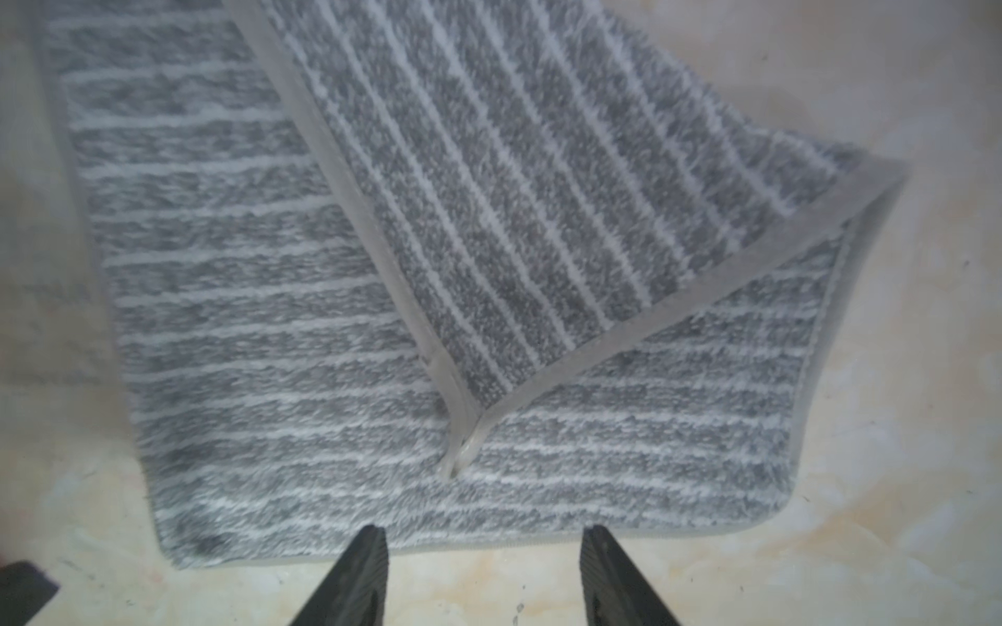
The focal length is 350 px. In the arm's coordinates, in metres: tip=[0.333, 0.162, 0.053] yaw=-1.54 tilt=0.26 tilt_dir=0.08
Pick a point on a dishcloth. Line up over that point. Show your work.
Dishcloth: at (325, 325)
Where the gripper would land: (498, 441)
Gap right in the image ≈ -0.062 m
Gap up in the image ≈ 0.043 m
Image right, in the arm's axes = (cos(yaw), sin(yaw)) = (cos(-1.54), sin(-1.54)) = (0.031, -1.000)
Image up, in the arm's axes = (-sin(yaw), cos(yaw)) = (1.000, 0.031)
Move = gap right · image right + gap up · image up = -0.062 · (0.031, -1.000) + 0.043 · (1.000, 0.031) = (0.041, 0.063) m
Goal = tip + move = (0.333, 0.162) + (0.041, 0.063) = (0.374, 0.225) m
Distance to move = √(0.041² + 0.063²) = 0.075 m
Already lined up (within 0.02 m)? 0.075 ≥ 0.02, so no
